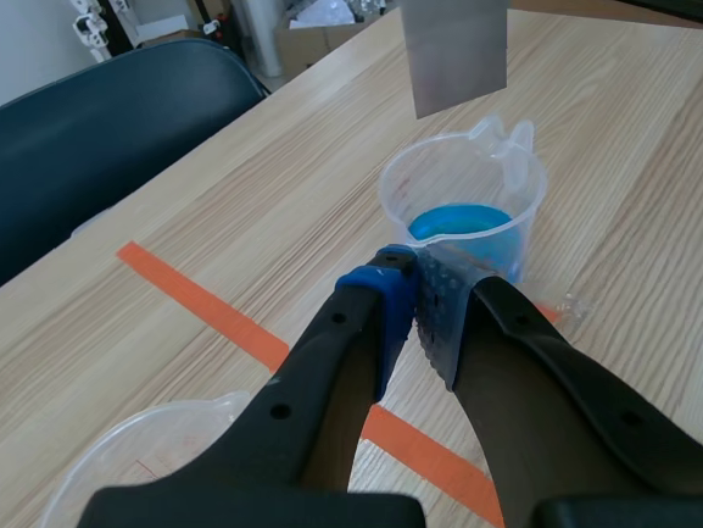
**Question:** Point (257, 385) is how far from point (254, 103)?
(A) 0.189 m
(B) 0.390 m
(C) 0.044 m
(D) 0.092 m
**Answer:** (B)

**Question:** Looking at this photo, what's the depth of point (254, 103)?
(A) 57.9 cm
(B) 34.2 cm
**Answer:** (A)

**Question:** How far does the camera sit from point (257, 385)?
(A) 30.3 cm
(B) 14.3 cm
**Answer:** (A)

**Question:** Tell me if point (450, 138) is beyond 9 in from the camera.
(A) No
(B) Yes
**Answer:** (B)

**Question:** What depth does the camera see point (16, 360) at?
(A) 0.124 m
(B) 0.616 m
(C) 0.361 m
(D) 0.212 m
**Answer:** (C)

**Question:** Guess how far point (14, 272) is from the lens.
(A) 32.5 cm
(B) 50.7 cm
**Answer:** (B)

